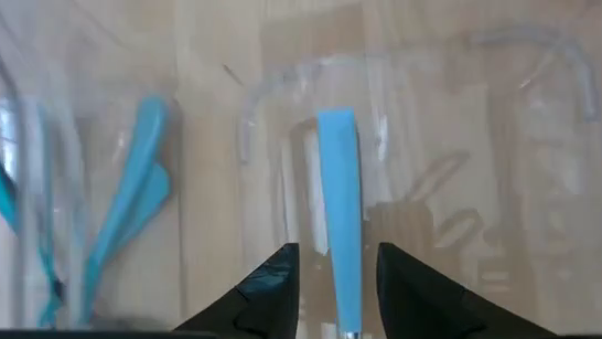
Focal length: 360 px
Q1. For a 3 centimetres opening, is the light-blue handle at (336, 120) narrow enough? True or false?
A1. true

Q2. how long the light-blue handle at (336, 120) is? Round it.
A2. It's about 9 centimetres long.

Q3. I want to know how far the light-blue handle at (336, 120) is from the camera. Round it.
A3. The depth is 15 centimetres.

